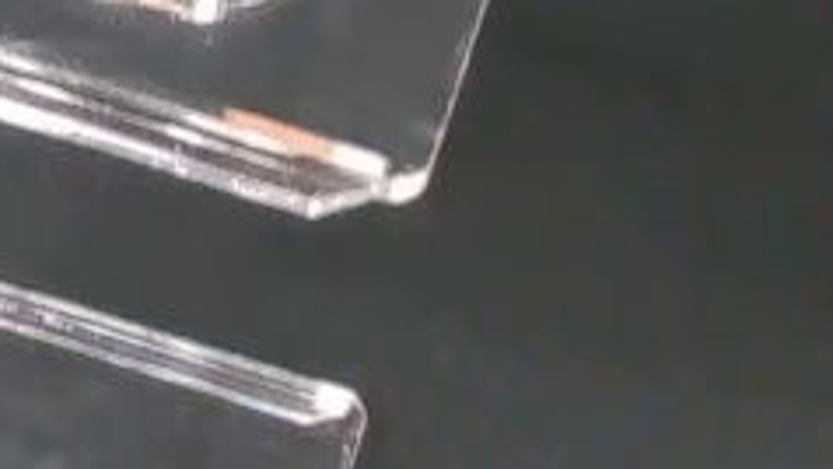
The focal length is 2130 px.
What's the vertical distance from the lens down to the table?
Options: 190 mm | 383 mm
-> 383 mm
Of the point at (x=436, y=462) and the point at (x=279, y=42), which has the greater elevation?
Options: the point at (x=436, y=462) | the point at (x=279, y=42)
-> the point at (x=279, y=42)
